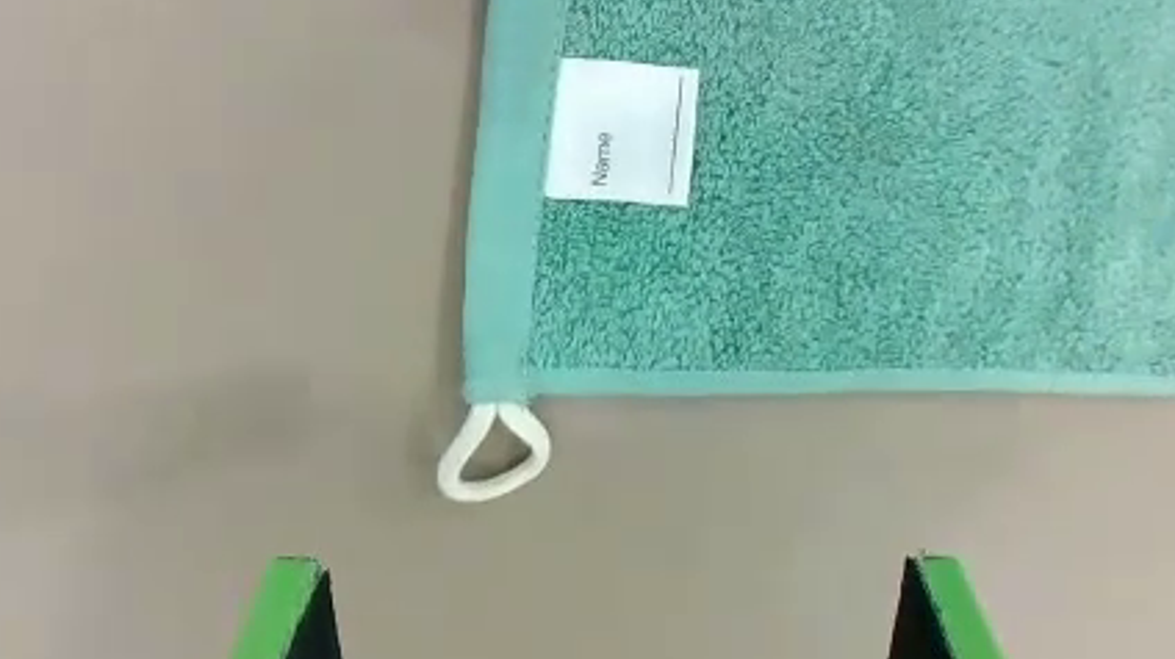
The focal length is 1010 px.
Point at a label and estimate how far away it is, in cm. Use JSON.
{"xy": [622, 131], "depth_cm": 22.7}
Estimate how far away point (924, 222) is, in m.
0.254
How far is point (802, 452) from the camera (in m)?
0.273
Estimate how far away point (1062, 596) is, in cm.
32.9
